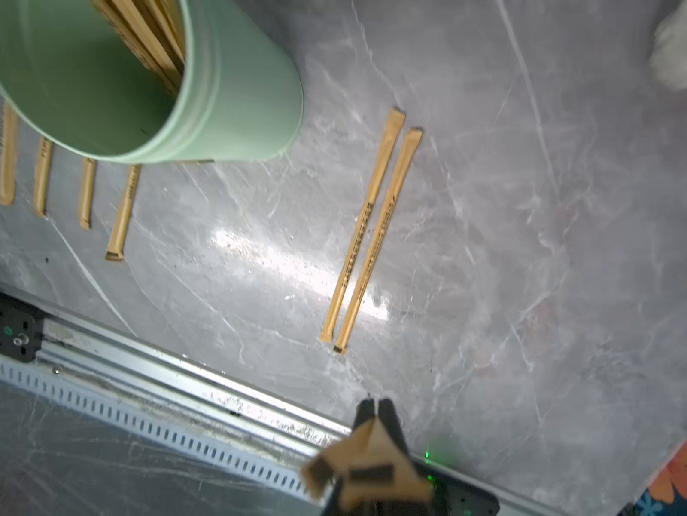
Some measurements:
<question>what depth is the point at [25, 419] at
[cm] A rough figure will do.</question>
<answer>43 centimetres from the camera.</answer>
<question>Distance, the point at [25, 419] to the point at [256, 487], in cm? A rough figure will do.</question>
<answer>That's roughly 32 centimetres.</answer>
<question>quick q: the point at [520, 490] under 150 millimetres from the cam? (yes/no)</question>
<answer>No.</answer>
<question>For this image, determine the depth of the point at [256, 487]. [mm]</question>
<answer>About 409 millimetres from the camera.</answer>
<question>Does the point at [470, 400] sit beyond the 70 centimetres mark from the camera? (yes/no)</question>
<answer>No.</answer>
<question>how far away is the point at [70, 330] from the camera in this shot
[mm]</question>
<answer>It's 389 millimetres away.</answer>
